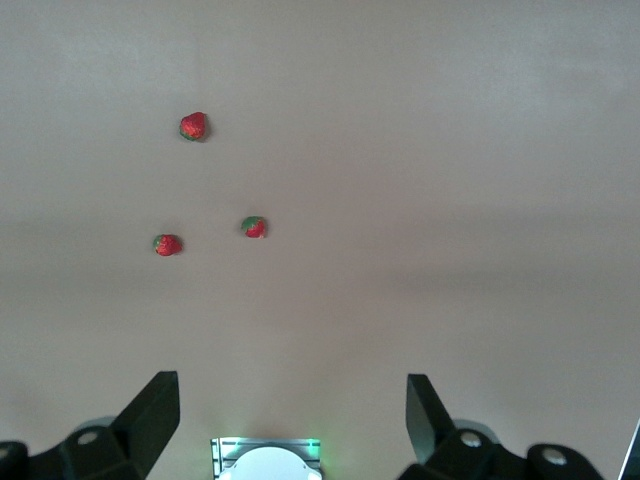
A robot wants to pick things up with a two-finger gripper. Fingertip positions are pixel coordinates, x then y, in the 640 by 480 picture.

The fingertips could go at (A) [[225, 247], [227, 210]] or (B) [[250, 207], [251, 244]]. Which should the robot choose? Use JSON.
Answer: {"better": "B", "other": "misses"}

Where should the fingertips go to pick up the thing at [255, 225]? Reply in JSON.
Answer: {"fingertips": [[252, 241], [256, 210]]}

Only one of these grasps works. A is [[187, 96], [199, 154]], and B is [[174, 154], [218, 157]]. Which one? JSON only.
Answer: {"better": "A", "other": "misses"}

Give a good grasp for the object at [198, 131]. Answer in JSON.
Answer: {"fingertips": [[176, 125], [212, 126]]}

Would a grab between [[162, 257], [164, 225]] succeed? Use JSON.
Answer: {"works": true}

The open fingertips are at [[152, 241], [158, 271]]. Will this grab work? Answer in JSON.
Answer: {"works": false, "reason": "slips"}

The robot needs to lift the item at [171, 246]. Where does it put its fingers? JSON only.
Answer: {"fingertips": [[154, 228], [182, 257]]}

